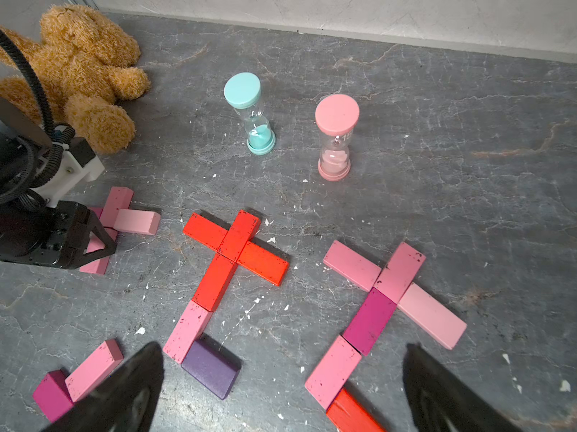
| pixel [269, 223] z-depth | 0.324 m |
| sensor-to-pixel [235, 237] distance | 0.308 m |
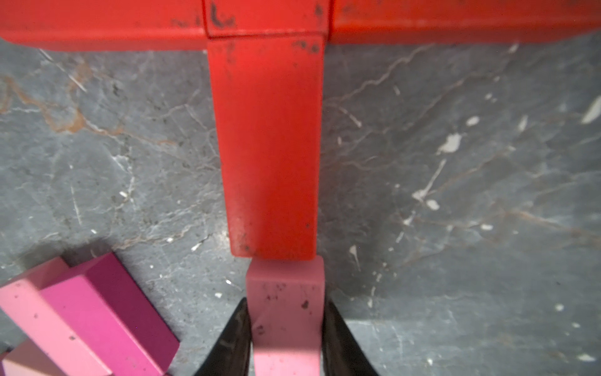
| pixel [169, 69] z-depth | 0.071 m |
| sensor-to-pixel [371, 248] distance | 0.085 m |
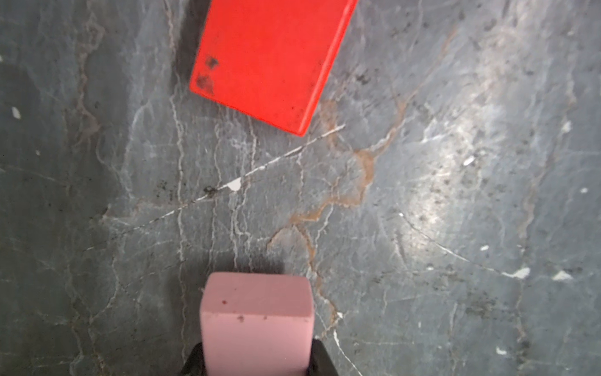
| pixel [109, 231] z-depth | 0.085 m |
| sensor-to-pixel [91, 98] distance | 0.076 m |
